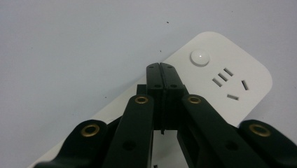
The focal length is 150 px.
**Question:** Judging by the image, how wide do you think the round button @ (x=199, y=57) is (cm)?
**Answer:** It's about 1.4 centimeters across.

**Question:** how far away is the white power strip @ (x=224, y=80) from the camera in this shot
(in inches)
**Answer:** It's 4.3 inches away.

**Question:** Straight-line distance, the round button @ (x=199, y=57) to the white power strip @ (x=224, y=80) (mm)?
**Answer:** Close to 25 millimeters.

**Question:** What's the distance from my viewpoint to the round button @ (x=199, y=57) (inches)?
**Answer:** 4.5 inches, roughly.

